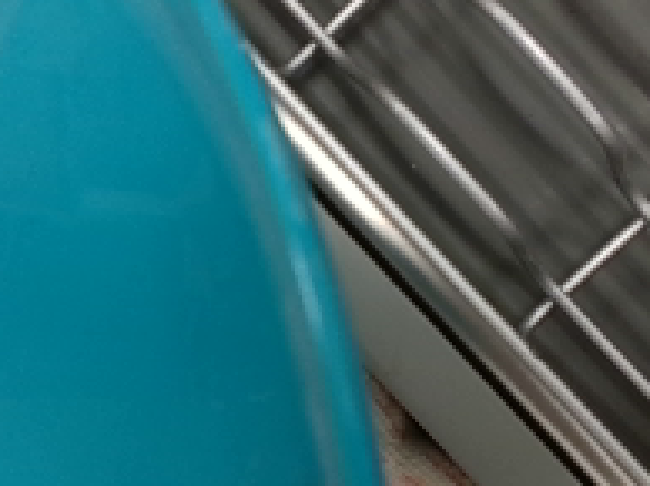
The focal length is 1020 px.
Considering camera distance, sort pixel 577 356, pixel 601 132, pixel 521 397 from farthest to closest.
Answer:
pixel 577 356
pixel 601 132
pixel 521 397

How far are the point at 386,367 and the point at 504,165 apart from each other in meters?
0.10

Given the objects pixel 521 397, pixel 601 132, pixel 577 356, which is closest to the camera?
pixel 521 397

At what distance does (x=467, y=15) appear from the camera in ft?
0.94

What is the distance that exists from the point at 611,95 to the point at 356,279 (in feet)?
0.39

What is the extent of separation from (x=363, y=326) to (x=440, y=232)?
91mm

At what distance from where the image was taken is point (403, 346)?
203 mm

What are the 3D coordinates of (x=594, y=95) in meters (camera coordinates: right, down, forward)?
(0.074, -0.040, 0.284)

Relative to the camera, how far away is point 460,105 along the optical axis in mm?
287

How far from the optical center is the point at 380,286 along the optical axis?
20.2 centimetres

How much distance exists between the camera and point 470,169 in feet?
0.94

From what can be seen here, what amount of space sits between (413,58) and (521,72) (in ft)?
0.10

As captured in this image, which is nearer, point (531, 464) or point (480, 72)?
point (531, 464)

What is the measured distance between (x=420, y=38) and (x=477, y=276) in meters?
0.07

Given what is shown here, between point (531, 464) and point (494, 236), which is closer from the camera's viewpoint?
point (531, 464)

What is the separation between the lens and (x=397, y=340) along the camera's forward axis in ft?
0.67

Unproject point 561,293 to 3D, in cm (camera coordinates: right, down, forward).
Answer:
(6.2, 1.3, 26.9)

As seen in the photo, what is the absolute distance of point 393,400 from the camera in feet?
0.72

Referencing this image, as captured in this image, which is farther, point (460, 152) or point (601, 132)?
point (460, 152)

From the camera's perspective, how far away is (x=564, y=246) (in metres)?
0.29

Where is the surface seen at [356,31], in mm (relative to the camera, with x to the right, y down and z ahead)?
(9, -59, 289)

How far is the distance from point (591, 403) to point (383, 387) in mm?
101

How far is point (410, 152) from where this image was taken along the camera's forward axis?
0.29 metres
